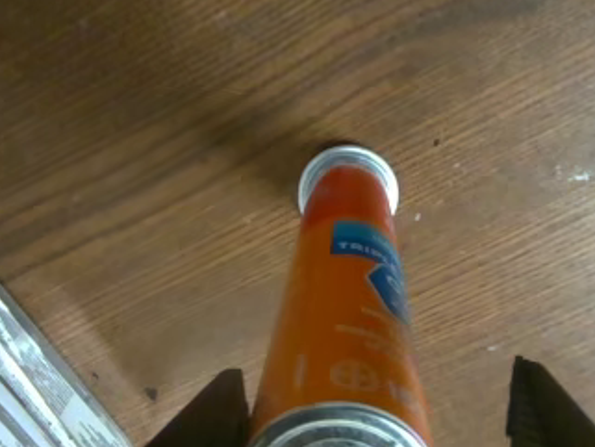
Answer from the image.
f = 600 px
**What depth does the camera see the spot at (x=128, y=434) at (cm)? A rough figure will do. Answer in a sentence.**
Its depth is about 26 cm.

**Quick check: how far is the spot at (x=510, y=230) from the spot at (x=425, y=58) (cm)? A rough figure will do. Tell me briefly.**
Roughly 7 cm.

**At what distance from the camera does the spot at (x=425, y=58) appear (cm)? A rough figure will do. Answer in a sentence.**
It's roughly 19 cm from the lens.

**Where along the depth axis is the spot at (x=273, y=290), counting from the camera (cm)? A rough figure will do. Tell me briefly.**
Approximately 23 cm.

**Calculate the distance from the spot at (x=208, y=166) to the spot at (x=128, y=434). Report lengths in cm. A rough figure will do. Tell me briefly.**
Looks like 12 cm.

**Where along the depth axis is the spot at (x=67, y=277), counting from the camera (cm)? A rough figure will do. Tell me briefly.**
24 cm.

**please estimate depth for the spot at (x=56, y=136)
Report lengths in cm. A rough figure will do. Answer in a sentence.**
I'd say 22 cm.

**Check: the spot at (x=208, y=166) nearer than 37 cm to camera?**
Yes.

